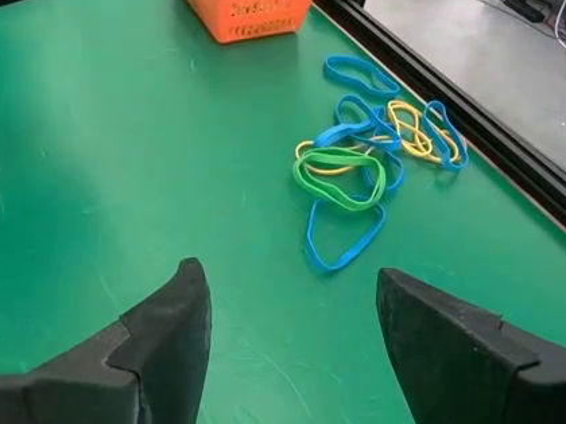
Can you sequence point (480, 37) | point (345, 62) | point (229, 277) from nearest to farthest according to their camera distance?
point (229, 277) < point (345, 62) < point (480, 37)

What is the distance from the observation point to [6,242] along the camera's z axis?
25.2 cm

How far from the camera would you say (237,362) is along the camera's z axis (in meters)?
0.232

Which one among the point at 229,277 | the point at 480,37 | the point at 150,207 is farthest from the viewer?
the point at 480,37

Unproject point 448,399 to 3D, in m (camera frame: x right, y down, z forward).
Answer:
(0.029, 0.033, 0.078)

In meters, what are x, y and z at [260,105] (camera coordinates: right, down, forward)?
(-0.019, -0.089, 0.365)

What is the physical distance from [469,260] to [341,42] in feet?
0.853

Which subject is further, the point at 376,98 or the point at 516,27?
the point at 516,27

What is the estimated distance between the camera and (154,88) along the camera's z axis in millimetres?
358

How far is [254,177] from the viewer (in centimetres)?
31.5

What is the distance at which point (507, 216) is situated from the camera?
33.0 centimetres

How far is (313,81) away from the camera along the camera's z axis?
0.397 m

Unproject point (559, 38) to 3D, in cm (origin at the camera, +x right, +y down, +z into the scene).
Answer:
(150.5, -94.8, 244.5)

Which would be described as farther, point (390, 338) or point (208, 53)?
point (208, 53)

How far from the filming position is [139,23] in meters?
0.414

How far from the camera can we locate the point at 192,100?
356 millimetres

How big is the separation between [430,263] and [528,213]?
0.102 metres

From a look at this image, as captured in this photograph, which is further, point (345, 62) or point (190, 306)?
point (345, 62)

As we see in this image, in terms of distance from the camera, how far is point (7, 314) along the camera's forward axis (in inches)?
8.89

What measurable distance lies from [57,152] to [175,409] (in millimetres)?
276

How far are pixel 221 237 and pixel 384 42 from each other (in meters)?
0.273

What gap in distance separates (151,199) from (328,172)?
127 millimetres

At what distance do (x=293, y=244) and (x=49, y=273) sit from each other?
0.482 ft
